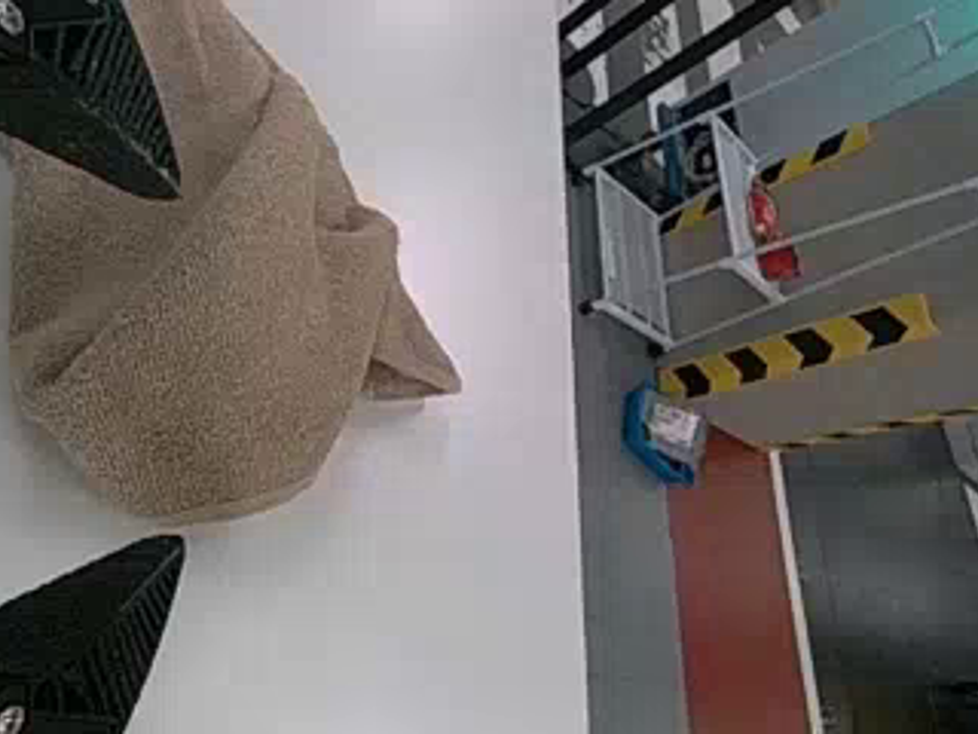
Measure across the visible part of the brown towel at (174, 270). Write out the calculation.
Actual span ≈ 18.7 cm
Opposite edges: (17, 371), (339, 166)
Span in pixels = √((339 - 17)² + (371 - 166)²) = 382 px
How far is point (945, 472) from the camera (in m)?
4.96
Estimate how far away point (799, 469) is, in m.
2.99
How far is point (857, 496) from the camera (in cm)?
342.4
